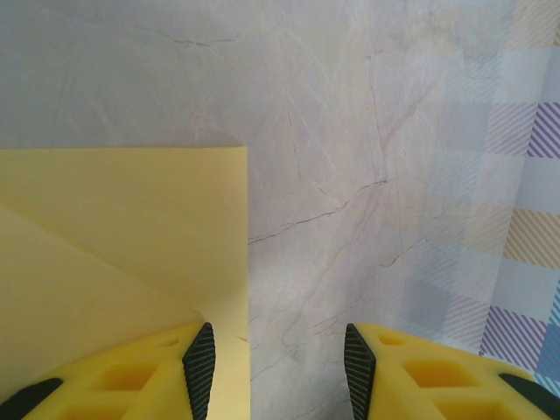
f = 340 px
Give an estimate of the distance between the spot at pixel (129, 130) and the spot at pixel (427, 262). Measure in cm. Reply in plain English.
The spot at pixel (129, 130) and the spot at pixel (427, 262) sit about 22.8 cm from each other.
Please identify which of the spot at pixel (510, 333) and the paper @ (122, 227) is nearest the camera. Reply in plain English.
Comparing the spot at pixel (510, 333) with the paper @ (122, 227), the nearer to the camera is the paper @ (122, 227).
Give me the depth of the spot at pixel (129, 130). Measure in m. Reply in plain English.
The camera is separated from the spot at pixel (129, 130) by 0.070 m.
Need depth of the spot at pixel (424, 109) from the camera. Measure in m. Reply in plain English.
The spot at pixel (424, 109) has a depth from the camera of 0.185 m.
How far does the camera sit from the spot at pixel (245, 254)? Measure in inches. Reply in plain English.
Measured from the camera, the spot at pixel (245, 254) is 4.1 in away.
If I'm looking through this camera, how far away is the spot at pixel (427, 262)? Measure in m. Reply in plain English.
From where the picture was taken, the spot at pixel (427, 262) is about 0.243 m away.
